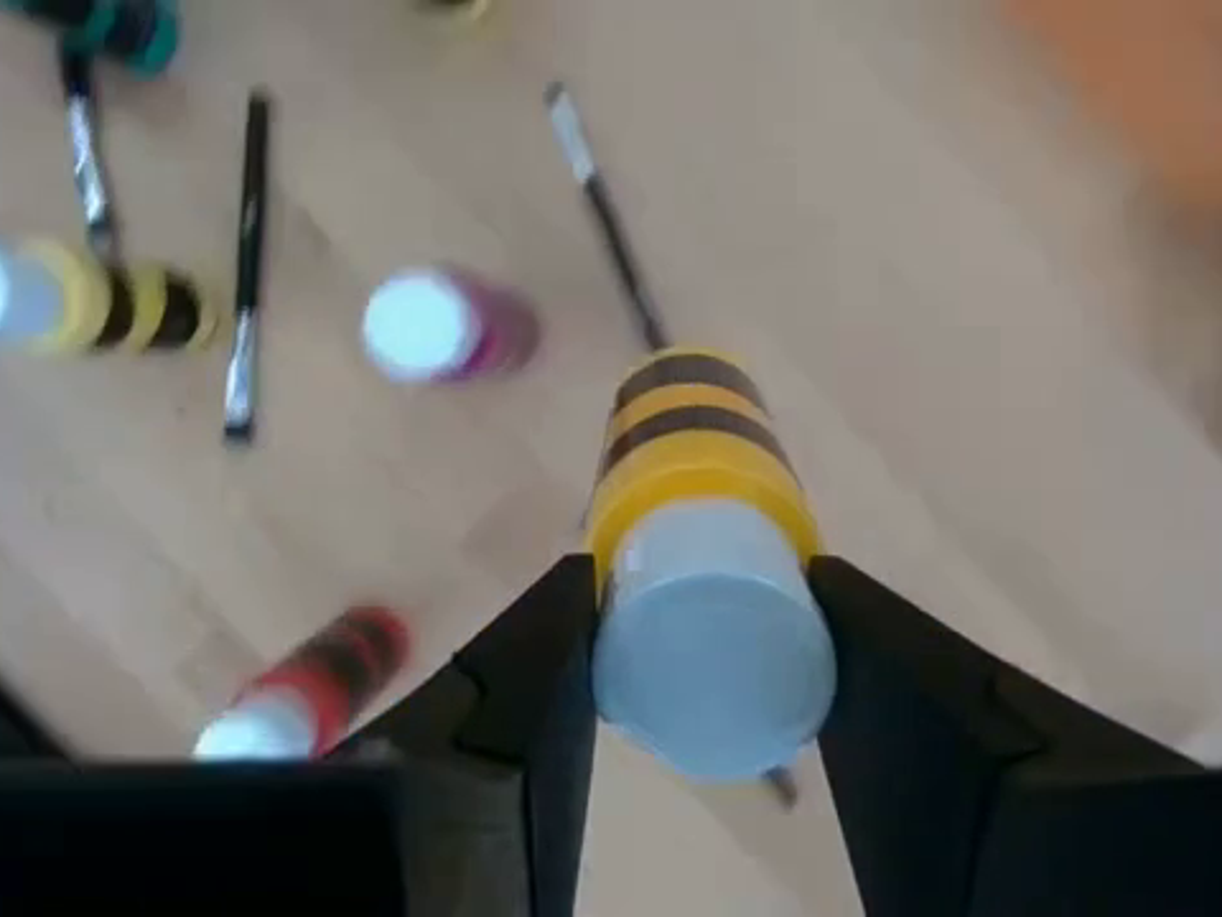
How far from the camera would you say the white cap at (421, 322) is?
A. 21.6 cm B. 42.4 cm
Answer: A.
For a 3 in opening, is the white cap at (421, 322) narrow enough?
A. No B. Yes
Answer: B.
